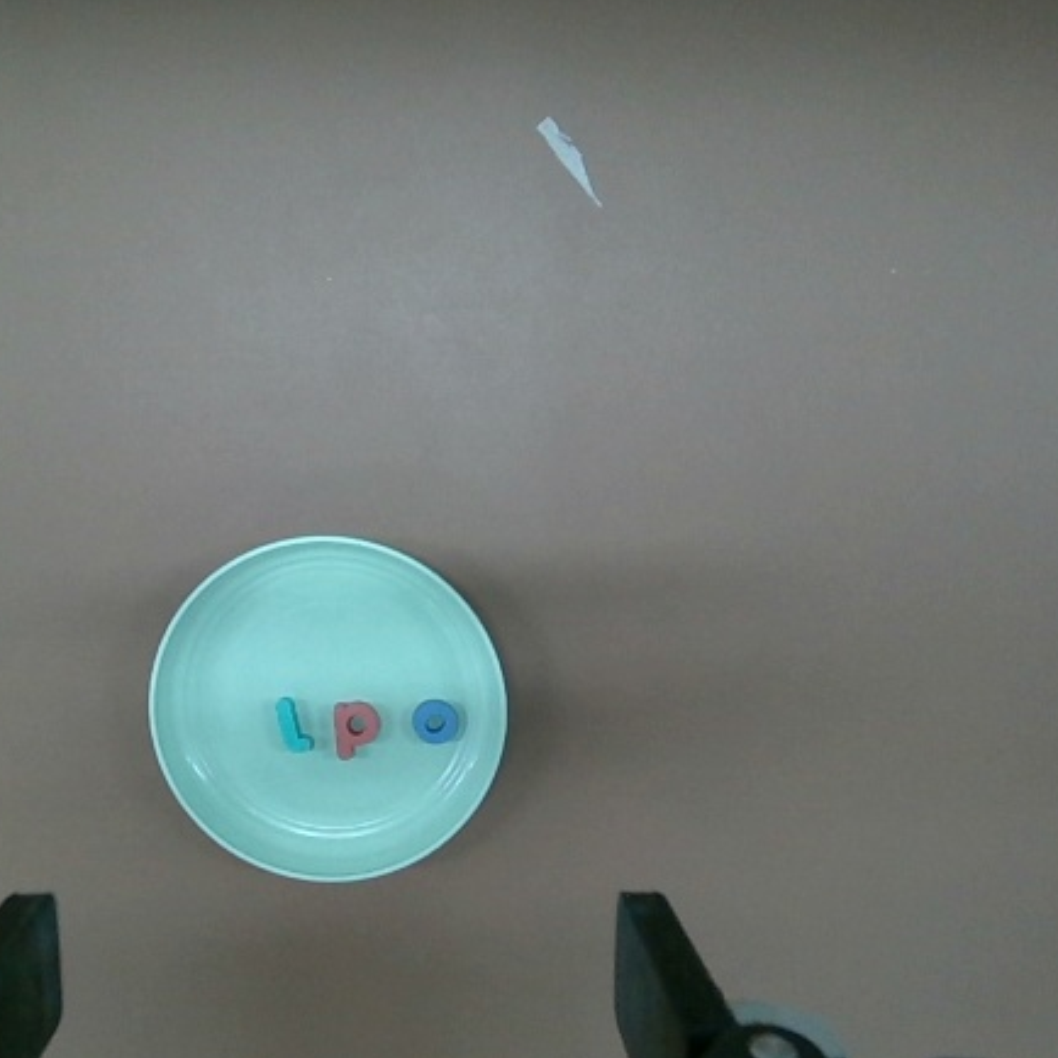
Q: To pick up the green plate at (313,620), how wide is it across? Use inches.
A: approximately 7.8in
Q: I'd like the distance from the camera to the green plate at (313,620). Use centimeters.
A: approximately 53.4cm
